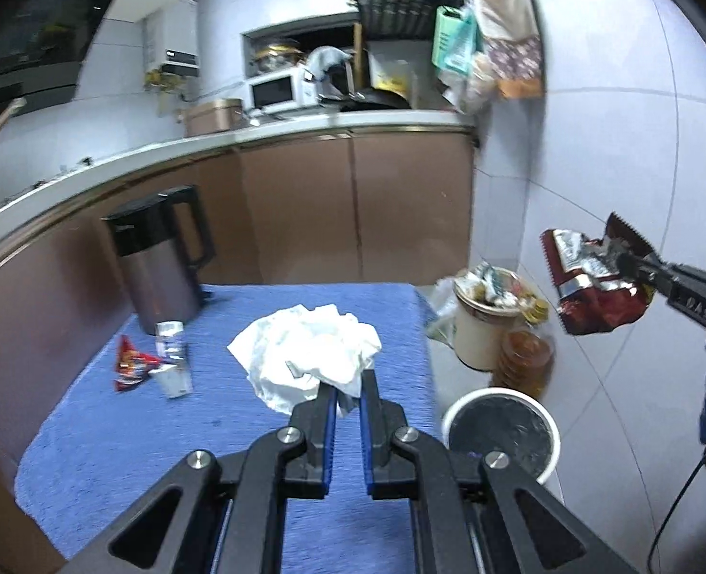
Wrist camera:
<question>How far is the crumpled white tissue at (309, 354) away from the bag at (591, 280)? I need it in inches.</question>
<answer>8.1 in</answer>
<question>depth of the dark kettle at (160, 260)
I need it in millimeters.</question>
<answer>424 mm</answer>
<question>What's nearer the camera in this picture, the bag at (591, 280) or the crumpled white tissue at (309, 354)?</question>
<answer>the crumpled white tissue</answer>
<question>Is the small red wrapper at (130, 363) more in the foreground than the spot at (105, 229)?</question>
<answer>yes</answer>
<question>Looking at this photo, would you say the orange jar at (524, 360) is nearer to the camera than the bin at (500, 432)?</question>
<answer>no</answer>
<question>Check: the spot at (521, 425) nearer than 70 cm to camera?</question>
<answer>yes</answer>
